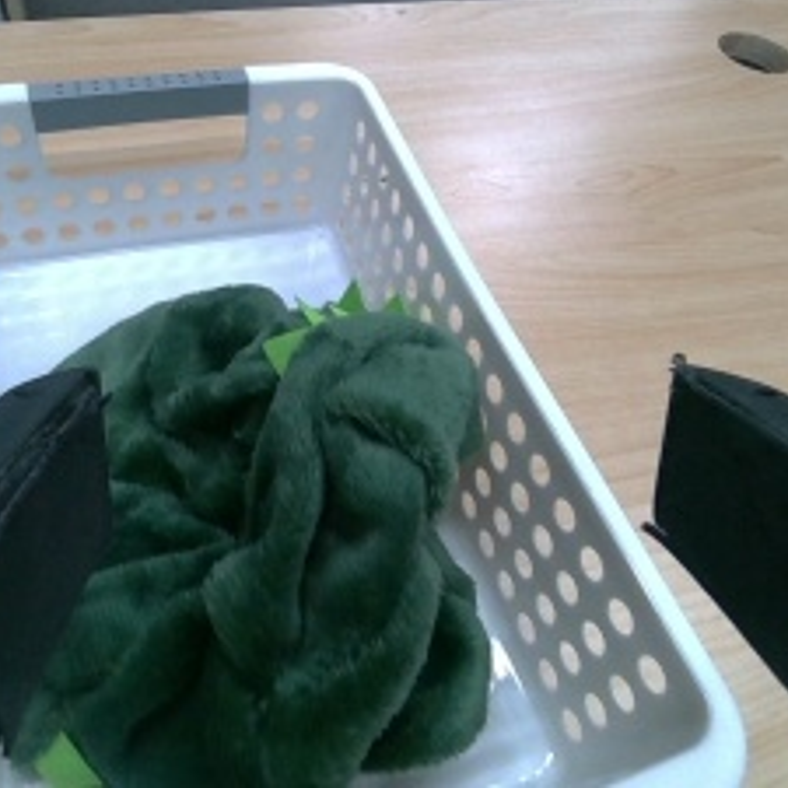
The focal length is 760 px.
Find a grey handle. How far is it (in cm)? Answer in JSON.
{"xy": [89, 103], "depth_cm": 27.2}
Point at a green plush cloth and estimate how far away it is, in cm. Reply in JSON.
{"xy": [271, 660], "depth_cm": 16.5}
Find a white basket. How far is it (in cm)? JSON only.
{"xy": [22, 250], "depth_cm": 30.7}
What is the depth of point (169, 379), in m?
0.233
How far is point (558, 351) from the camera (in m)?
0.316
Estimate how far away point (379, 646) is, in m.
0.161
